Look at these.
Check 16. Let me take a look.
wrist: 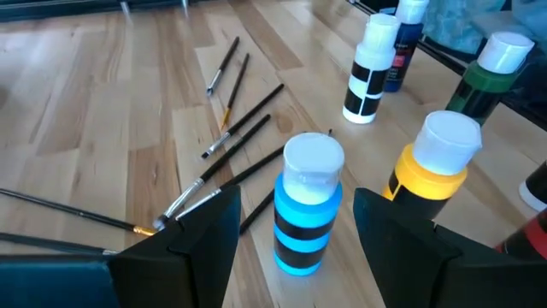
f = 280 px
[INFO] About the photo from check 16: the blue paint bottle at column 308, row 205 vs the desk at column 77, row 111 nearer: blue paint bottle
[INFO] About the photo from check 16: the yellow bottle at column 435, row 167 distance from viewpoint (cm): 13.8
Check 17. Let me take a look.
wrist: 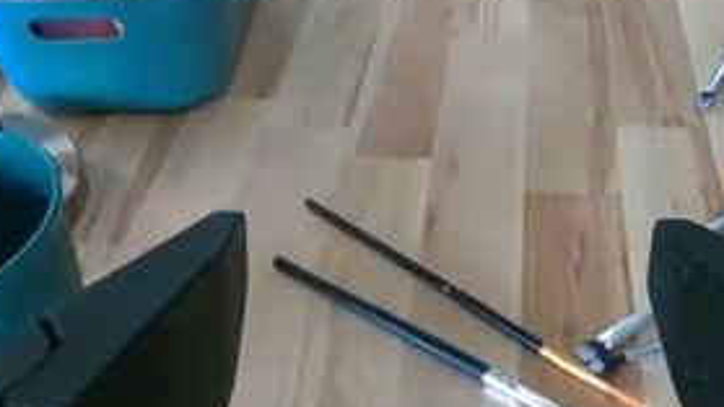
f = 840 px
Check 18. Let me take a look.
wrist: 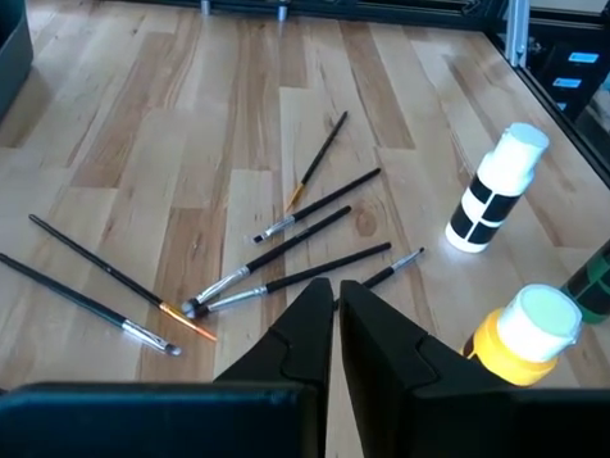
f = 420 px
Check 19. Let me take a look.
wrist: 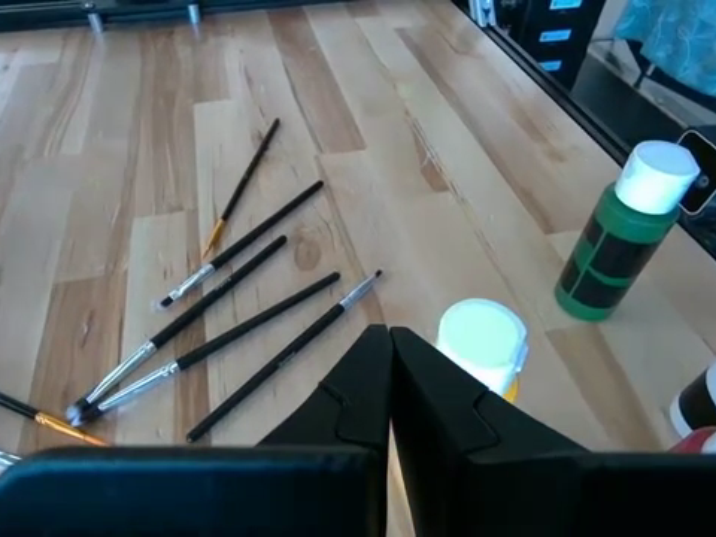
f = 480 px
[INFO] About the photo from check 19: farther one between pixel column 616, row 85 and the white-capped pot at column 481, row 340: pixel column 616, row 85
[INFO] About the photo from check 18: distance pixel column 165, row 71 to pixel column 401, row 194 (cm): 29.5
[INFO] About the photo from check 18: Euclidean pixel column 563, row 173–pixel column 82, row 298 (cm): 43.3
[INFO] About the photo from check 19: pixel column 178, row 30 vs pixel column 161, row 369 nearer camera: pixel column 161, row 369
